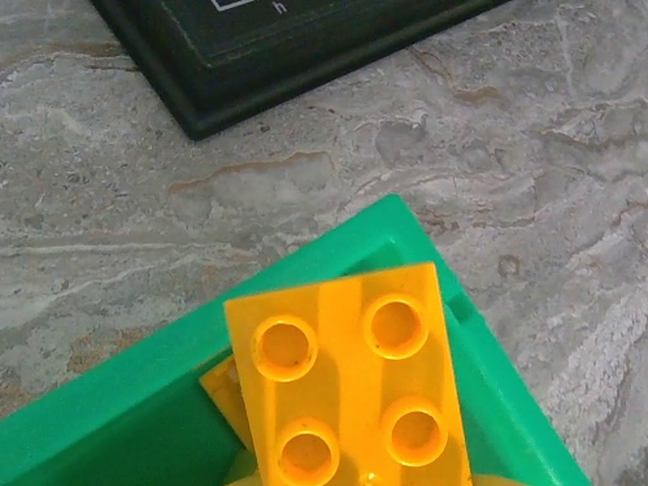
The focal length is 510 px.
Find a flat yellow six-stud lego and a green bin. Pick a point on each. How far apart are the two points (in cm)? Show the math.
Flat yellow six-stud lego: pixel (355, 430), depth: about 7.6 cm
Green bin: pixel (90, 443), depth: about 9.5 cm
Offset across the image: about 5.1 cm
Depth offset = 9.5 - 7.6 = 1.9 cm
Total distance = sqrt(offset across the image^2 + depth offset^2) = sqrt(5.1^2 + 1.9^2) = 5.4 cm
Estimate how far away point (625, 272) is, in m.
0.279
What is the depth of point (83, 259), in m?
0.171
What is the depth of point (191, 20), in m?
0.157
